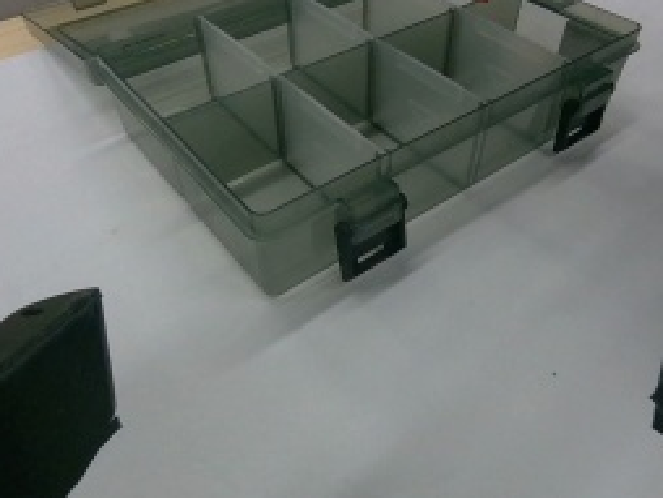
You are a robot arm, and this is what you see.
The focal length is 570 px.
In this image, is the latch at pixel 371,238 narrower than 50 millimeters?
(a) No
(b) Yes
(b)
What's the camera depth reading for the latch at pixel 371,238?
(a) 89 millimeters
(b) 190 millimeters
(b)
